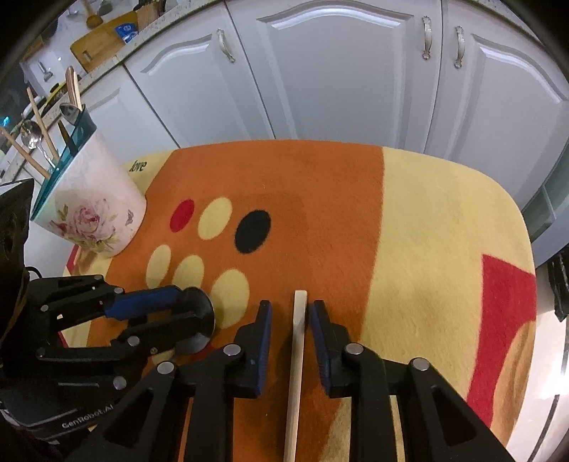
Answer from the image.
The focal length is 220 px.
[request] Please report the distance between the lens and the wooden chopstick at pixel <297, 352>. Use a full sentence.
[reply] The camera's distance to the wooden chopstick at pixel <297, 352> comes out to 4.6 inches.
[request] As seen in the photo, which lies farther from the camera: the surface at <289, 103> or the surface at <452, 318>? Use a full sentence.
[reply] Of the two, the surface at <289, 103> and the surface at <452, 318>, the farther is the surface at <289, 103>.
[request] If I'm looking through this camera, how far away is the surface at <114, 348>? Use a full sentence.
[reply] Relative to the camera, the surface at <114, 348> sits at a depth of 3.1 inches.
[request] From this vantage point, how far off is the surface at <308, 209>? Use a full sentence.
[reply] The surface at <308, 209> has a depth from the camera of 6.3 inches.
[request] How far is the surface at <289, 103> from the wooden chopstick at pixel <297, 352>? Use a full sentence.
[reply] The segment joining the surface at <289, 103> and the wooden chopstick at pixel <297, 352> has a length of 23.0 inches.
